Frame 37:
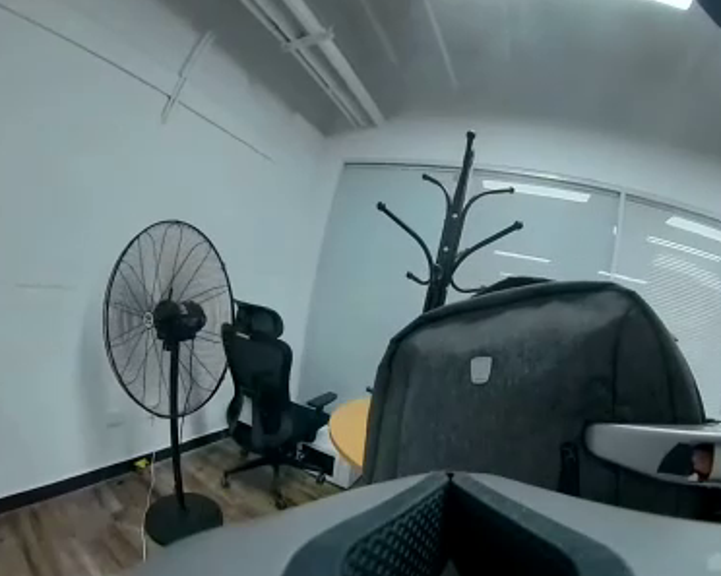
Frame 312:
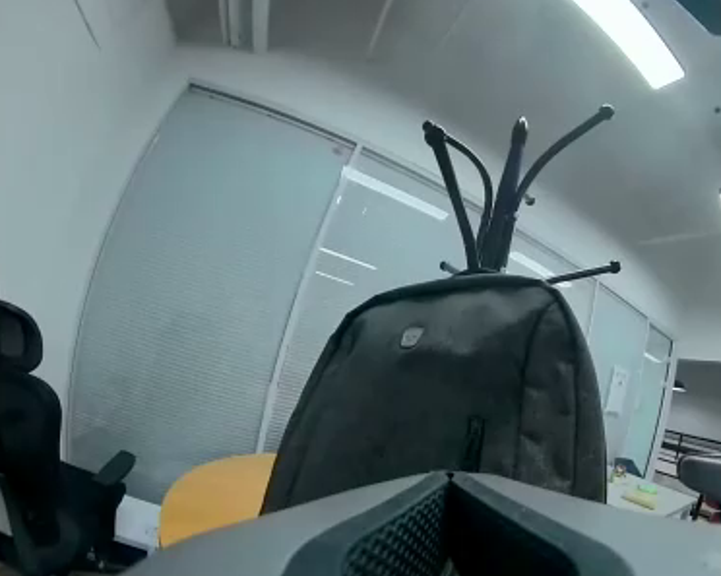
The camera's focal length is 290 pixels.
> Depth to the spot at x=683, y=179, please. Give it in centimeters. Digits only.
143
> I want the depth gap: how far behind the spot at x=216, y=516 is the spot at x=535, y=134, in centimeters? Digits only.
130
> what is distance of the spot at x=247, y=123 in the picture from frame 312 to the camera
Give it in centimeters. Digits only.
154
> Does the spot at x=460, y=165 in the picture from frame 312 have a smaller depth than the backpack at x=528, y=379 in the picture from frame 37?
no
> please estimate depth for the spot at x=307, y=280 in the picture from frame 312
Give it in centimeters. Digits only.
150
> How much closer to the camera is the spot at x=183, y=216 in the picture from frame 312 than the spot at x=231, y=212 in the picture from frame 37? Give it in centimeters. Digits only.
52
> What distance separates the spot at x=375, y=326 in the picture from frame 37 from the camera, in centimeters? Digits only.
212
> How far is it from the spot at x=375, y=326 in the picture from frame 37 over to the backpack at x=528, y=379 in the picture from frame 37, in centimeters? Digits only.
195
